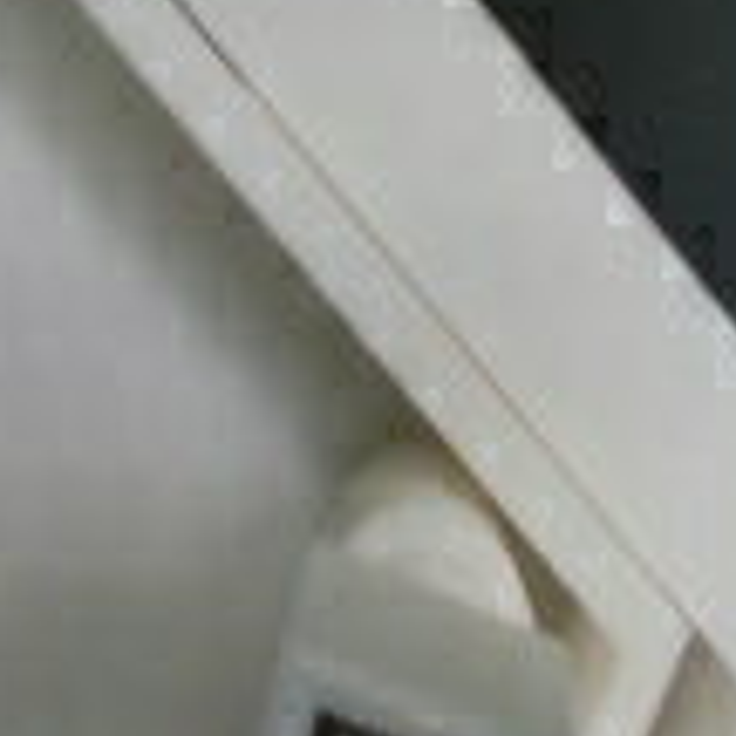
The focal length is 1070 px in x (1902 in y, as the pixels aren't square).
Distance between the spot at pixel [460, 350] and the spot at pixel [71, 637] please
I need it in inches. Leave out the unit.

2.7

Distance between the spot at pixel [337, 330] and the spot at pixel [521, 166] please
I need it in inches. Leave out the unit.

1.5

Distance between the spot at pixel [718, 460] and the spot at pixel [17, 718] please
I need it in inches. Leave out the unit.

4.1

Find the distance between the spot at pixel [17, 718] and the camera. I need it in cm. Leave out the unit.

16.5

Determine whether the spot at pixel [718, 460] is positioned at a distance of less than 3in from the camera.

No

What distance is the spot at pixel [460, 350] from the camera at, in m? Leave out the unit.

0.134

